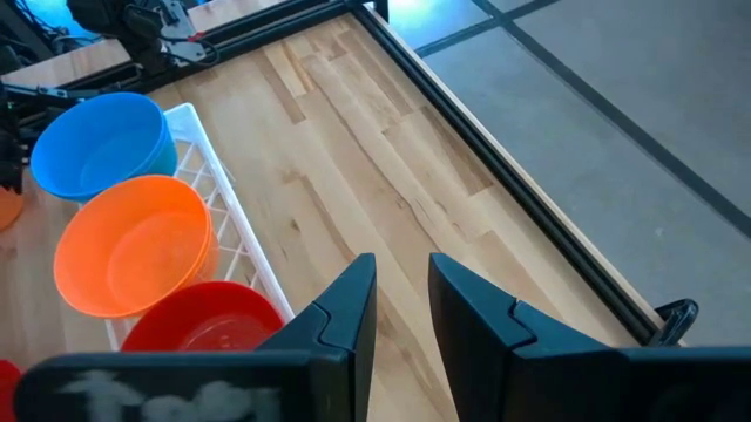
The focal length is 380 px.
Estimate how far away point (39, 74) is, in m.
0.689
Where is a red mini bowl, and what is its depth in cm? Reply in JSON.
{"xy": [215, 317], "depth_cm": 29.7}
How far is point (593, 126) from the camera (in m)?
1.617
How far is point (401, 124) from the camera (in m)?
0.591
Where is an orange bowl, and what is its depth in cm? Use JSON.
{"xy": [136, 252], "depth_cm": 33.4}
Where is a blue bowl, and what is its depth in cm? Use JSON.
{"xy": [106, 144], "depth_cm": 39.2}
